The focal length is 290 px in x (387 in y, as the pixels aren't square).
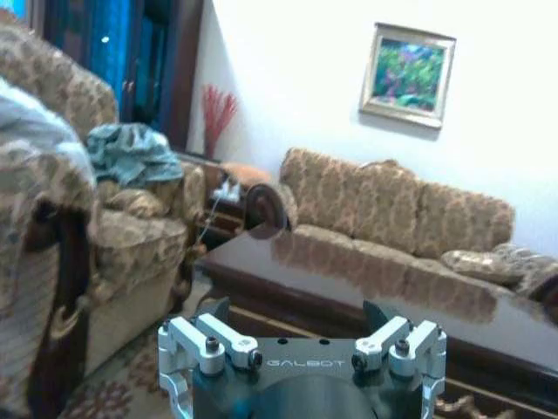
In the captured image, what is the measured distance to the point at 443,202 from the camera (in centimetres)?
242.6

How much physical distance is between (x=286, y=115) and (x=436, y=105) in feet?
4.730

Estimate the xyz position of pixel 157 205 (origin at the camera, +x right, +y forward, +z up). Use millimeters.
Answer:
(-624, 1414, 25)

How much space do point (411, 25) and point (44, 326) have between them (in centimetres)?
311.7

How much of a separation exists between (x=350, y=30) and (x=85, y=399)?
2911mm

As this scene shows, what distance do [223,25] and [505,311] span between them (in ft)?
9.796

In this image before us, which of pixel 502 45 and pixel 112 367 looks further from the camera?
pixel 502 45

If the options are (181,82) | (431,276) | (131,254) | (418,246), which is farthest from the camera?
(181,82)

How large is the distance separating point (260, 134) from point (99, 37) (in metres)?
1.790

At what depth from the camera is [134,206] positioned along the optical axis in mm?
1341

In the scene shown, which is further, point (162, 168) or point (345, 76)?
point (345, 76)

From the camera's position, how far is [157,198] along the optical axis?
147.1 cm

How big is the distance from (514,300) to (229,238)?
1.788 m

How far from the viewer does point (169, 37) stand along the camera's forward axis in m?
2.698

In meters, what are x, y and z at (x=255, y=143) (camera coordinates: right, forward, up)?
(-0.279, 2.994, 0.543)

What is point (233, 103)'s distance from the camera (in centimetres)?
300.0

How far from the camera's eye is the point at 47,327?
88.9 cm

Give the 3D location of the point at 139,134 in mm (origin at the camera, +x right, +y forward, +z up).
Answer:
(-764, 1516, 311)

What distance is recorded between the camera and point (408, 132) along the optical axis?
2740 millimetres

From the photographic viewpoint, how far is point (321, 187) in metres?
2.586

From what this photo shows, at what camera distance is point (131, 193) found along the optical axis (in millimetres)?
1408

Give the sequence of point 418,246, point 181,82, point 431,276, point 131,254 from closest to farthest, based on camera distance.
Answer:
1. point 131,254
2. point 431,276
3. point 418,246
4. point 181,82
